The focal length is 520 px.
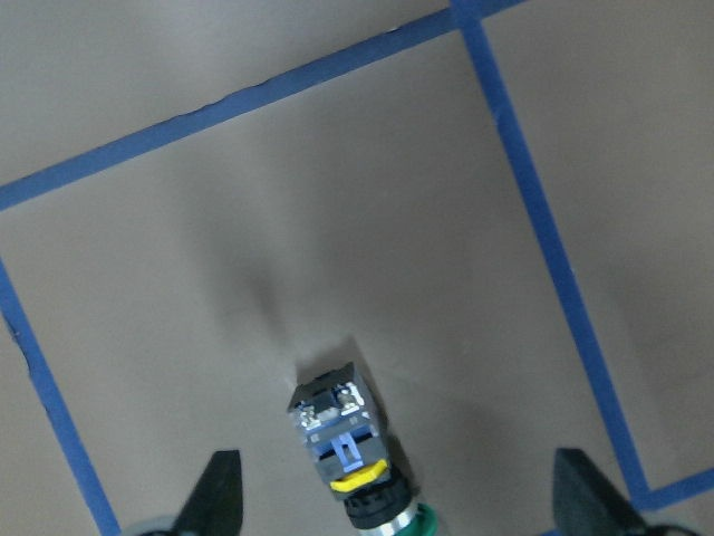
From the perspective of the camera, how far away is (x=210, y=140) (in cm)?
22.9

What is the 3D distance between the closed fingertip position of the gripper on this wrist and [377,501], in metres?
0.061

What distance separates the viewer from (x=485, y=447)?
0.240 metres

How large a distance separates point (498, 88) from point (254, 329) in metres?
0.153

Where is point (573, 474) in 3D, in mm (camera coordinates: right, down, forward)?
(54, 53, 131)

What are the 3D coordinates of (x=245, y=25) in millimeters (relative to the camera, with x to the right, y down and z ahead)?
(-51, -106, 225)

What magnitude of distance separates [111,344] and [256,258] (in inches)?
3.05

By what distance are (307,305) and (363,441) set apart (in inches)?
2.57

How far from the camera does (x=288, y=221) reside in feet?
0.762

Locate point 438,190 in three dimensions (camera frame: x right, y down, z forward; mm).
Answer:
(35, -35, 231)

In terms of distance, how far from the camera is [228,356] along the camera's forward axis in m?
0.237

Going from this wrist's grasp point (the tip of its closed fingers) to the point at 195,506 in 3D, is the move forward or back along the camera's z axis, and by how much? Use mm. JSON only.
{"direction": "back", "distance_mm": 46}

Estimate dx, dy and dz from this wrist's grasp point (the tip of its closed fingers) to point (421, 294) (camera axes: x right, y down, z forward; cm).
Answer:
(1.5, -4.6, 7.4)

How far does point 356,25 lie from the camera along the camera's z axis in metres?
0.225

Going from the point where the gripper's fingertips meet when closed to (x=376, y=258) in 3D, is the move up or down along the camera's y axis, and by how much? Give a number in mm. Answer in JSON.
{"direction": "up", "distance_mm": 63}

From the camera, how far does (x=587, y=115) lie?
0.229m

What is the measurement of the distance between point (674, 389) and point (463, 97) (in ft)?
0.542

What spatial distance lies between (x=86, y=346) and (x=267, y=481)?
4.09 inches

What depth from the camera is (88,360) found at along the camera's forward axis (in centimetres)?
23.6

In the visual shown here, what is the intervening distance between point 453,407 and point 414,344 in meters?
0.035

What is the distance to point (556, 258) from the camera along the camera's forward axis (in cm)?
23.3

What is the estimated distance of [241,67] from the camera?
0.226 meters
